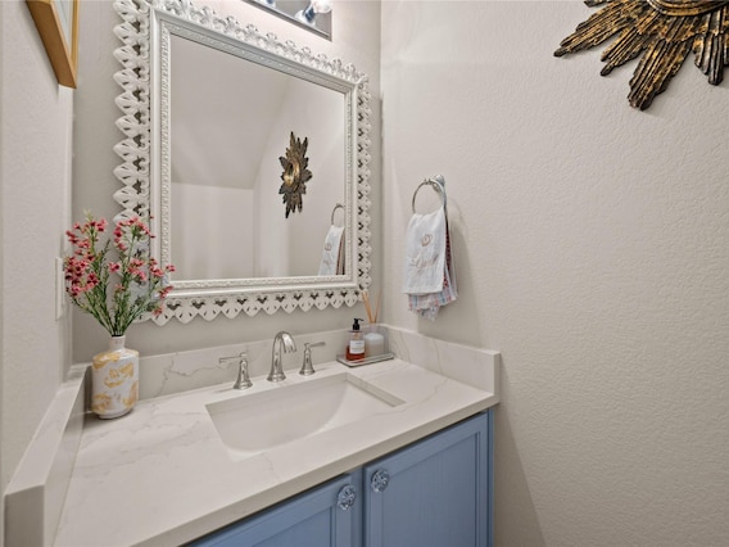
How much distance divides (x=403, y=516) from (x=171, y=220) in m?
1.00

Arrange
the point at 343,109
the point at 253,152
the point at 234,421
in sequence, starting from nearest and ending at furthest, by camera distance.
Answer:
the point at 234,421 < the point at 253,152 < the point at 343,109

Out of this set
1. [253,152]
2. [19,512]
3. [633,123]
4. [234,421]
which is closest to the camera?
[19,512]

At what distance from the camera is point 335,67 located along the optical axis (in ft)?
4.35

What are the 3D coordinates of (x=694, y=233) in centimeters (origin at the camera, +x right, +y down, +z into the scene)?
(66, -8, 67)

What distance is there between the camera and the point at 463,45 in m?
1.11

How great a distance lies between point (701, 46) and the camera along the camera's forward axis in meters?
0.65

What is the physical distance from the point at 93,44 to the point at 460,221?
1118mm

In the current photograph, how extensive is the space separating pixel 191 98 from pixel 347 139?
549mm

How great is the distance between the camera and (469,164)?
1093mm

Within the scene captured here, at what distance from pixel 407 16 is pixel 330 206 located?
793 mm

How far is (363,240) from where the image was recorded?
1.41 meters

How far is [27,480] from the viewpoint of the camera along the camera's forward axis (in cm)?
43

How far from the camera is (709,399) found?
660mm

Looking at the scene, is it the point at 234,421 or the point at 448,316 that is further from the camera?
the point at 448,316

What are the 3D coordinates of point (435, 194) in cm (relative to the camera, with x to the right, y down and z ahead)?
(25, -28, 121)

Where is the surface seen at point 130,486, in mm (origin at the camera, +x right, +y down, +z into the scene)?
(-409, 372, 622)

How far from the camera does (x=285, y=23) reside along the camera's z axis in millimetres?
1224

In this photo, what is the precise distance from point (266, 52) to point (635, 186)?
3.79 ft

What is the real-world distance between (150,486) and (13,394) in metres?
0.29

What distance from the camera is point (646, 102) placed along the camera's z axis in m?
0.72

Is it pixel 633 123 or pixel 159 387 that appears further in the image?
pixel 159 387

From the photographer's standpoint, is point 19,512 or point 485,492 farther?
point 485,492
